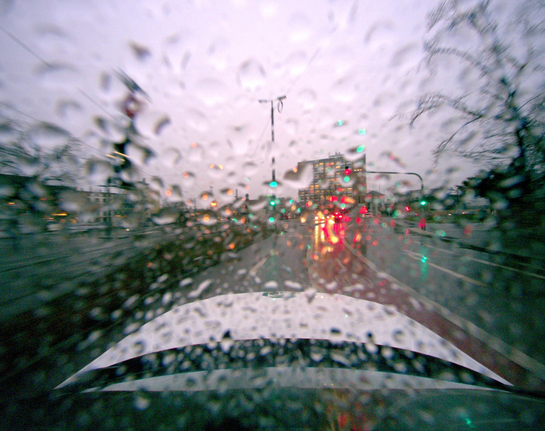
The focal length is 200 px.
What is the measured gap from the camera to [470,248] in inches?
382

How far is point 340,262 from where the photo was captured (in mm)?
6608

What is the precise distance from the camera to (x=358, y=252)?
8298 mm

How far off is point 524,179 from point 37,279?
75.4 feet

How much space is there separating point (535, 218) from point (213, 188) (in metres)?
24.9

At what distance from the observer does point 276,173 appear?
60.4ft

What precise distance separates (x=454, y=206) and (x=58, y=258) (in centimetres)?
9468

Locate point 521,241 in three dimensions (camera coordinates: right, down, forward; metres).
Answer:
(11.68, 1.29, 9.69)

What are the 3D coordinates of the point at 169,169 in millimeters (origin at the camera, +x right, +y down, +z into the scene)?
(-2692, -1106, 5141)

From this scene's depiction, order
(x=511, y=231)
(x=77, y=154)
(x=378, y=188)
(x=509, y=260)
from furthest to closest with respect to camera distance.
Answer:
(x=378, y=188)
(x=511, y=231)
(x=509, y=260)
(x=77, y=154)

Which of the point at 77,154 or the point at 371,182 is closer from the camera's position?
the point at 77,154

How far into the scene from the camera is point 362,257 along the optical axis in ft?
24.1

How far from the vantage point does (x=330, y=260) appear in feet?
22.5

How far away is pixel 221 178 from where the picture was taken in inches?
937

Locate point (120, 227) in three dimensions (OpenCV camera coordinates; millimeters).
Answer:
(-28663, 2443, 37464)

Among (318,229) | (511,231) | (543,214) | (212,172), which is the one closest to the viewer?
(543,214)

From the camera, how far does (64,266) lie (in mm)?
2856

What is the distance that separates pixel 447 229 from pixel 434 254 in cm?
1406

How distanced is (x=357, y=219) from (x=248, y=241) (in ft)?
196

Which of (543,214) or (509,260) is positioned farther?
(543,214)

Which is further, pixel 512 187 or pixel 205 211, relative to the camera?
pixel 205 211

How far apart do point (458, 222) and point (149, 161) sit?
105ft

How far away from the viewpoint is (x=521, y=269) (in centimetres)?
564
